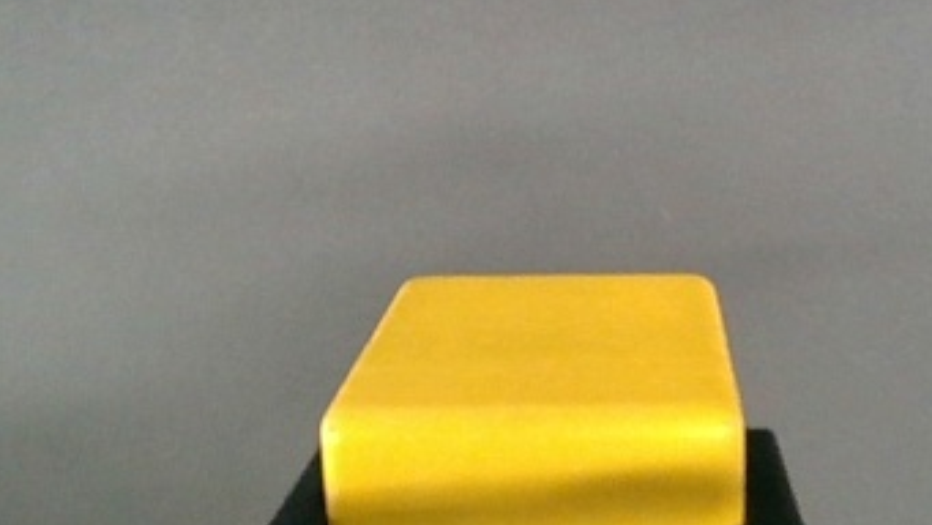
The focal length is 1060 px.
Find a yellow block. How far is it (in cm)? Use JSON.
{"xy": [531, 433], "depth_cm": 11.9}
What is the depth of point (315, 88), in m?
0.42
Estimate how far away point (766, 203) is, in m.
0.40
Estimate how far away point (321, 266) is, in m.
0.44
